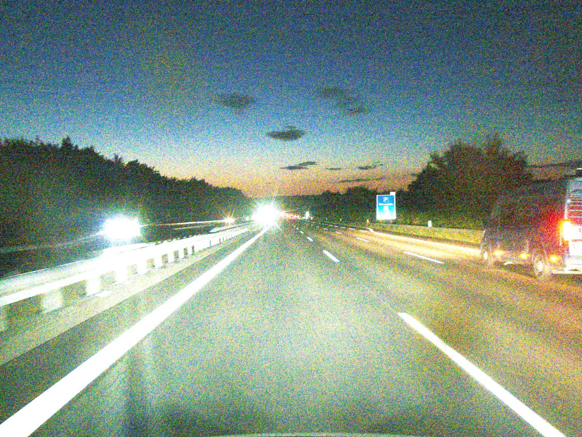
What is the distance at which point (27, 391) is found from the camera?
5.16 metres

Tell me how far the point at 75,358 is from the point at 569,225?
11.6 meters

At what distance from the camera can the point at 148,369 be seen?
594cm

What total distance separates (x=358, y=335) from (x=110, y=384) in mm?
3321

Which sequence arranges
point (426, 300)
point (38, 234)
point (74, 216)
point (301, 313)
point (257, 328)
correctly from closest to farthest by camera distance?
point (257, 328), point (301, 313), point (426, 300), point (38, 234), point (74, 216)

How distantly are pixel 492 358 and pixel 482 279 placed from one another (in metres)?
8.79

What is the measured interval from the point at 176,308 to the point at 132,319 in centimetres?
120

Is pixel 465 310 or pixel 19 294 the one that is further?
pixel 465 310

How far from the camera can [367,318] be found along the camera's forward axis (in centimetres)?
913

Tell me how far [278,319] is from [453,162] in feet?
158

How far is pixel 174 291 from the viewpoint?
12327 millimetres

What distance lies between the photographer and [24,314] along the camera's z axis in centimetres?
952

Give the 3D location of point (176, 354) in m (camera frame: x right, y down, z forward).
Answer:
(-1.29, 1.46, 6.65)

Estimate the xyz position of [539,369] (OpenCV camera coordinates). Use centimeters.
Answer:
(258, 149, 609)

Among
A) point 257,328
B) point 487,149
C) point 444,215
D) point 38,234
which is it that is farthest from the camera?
point 444,215

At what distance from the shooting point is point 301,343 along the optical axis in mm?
7144

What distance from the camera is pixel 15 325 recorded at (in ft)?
27.8

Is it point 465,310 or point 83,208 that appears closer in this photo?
point 465,310

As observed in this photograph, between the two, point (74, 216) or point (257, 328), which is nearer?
point (257, 328)

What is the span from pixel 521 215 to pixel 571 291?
4.50 metres

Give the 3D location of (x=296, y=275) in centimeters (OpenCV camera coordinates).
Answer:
(15, 143, 1539)

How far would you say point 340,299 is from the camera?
36.2ft

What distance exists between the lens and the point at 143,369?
234 inches
